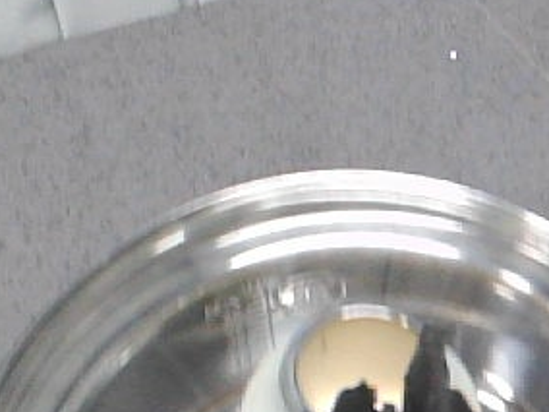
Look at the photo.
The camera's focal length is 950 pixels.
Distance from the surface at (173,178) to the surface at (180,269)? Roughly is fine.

Roughly 23 cm in a straight line.

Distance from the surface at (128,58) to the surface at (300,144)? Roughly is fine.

Roughly 14 cm in a straight line.

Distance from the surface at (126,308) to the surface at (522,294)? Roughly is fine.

Roughly 14 cm in a straight line.

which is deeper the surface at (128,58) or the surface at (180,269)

That would be the surface at (128,58).

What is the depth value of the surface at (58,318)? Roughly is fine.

Somewhere near 34 cm.

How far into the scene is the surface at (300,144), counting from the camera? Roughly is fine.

It's 59 cm away.

